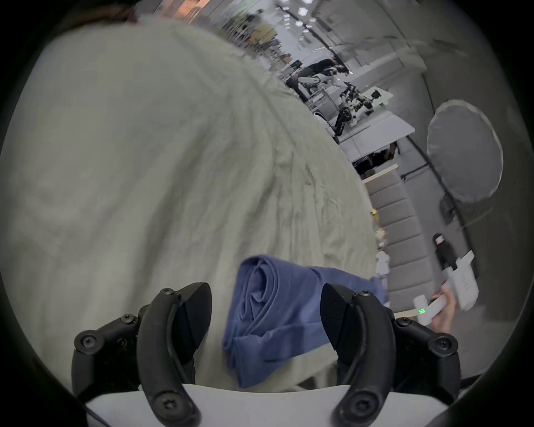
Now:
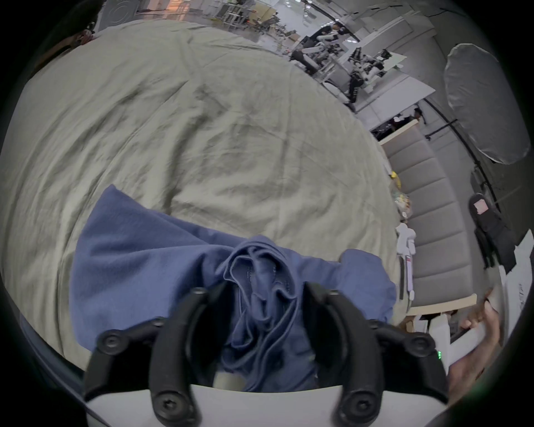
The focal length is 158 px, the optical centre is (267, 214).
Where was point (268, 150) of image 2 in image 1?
[331, 216]
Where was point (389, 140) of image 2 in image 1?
[371, 180]
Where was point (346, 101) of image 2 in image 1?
[333, 134]
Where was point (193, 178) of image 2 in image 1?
[317, 241]
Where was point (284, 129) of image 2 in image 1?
[331, 196]
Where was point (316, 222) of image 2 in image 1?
[349, 258]
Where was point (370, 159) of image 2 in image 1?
[360, 203]
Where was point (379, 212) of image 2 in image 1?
[367, 245]
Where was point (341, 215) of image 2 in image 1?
[354, 252]
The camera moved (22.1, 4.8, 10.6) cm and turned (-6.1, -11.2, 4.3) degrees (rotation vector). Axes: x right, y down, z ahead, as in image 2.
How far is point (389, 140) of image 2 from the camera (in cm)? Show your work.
In image 1: (371, 180)
Lens distortion: too large to triangulate
Estimated depth ~ 86.4 cm
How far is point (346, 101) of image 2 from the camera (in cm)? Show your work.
In image 1: (333, 134)
Lens distortion: too large to triangulate
Estimated depth ~ 188.2 cm
